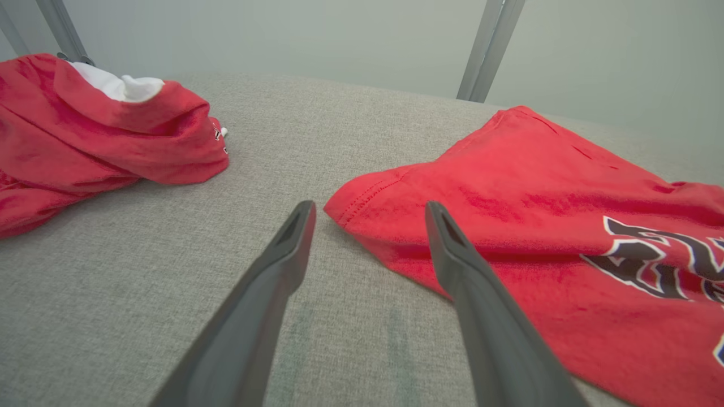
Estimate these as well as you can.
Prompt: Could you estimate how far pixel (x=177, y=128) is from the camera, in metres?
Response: It's 0.175 metres away.

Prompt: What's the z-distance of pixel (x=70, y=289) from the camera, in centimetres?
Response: Approximately 14.4 centimetres.

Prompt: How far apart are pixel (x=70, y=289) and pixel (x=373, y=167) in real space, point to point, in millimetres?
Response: About 208 millimetres.

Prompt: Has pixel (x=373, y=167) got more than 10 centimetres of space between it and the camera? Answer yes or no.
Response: Yes.

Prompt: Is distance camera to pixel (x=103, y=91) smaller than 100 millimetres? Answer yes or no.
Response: No.

